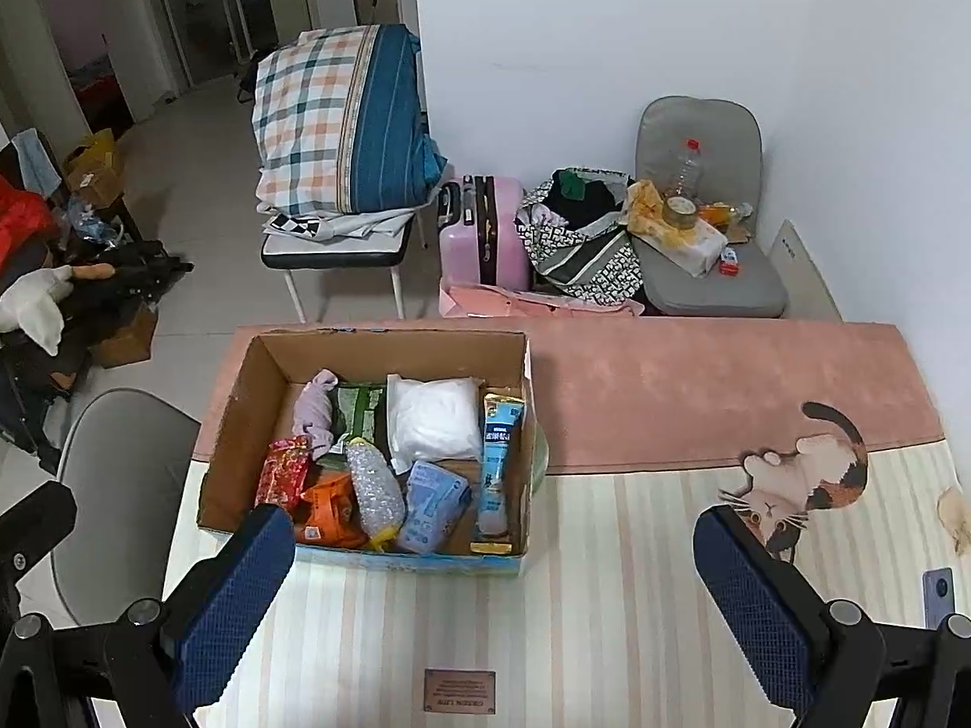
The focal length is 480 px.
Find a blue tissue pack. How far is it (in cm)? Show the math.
Pixel: (430, 504)
Edges: (405, 505), (461, 516)
Size in the image = sqrt((461 - 405)**2 + (516 - 505)**2) = 57 px
True size ~ 6.1 cm
Depth = focal length * true size / size in the image = 480 * 6.1 / 57 = 51.4 cm
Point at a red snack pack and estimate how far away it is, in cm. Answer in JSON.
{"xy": [282, 473], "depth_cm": 49.4}
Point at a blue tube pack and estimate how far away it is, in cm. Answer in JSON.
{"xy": [497, 473], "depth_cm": 49.9}
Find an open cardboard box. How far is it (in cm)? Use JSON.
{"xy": [239, 387], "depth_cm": 50.7}
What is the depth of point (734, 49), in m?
0.914
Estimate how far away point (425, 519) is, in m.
0.472
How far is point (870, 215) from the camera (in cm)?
73.9
